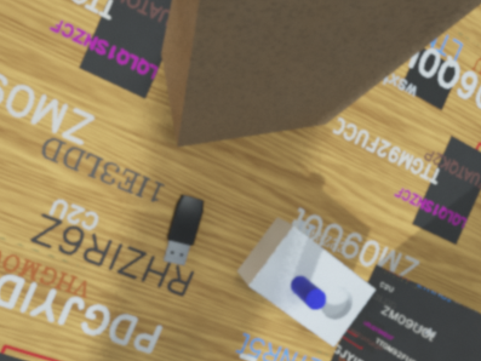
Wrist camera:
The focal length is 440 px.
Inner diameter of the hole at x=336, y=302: 0.019 m
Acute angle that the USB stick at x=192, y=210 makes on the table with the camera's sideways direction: 73 deg
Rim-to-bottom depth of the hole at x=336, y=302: 0.006 m
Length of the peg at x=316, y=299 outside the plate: 0.024 m
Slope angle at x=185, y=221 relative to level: 0 deg
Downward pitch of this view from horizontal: 77 deg
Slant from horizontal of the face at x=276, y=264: 0 deg
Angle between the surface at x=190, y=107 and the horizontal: 76 deg
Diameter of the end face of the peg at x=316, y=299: 0.011 m
